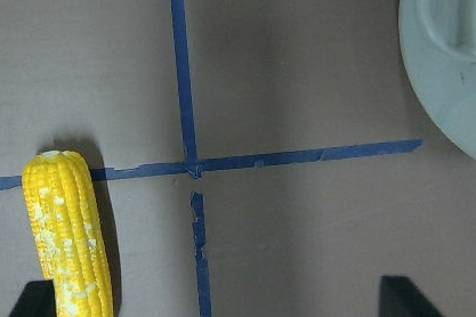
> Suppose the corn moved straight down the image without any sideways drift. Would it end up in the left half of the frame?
Yes
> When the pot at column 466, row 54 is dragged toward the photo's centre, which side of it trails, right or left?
Right
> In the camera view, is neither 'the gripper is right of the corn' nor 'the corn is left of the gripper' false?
Yes
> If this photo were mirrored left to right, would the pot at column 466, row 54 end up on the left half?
Yes
